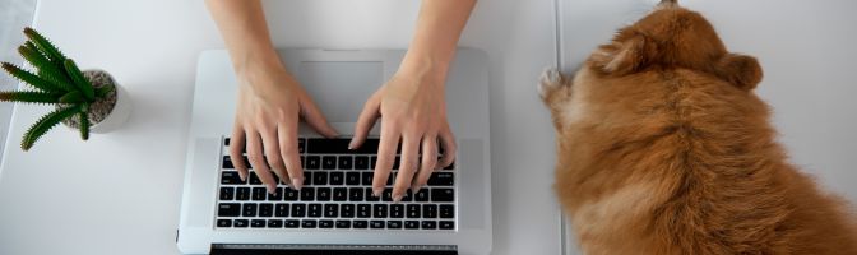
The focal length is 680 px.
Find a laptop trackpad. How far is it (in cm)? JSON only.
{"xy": [341, 86], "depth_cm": 83.2}
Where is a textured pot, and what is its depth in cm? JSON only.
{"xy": [105, 106], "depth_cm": 80.0}
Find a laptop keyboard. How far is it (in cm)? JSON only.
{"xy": [334, 194], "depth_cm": 78.3}
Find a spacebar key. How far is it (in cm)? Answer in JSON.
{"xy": [339, 147], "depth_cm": 79.3}
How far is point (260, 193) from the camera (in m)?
0.78
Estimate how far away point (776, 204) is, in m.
0.71
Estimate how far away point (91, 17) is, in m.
0.87
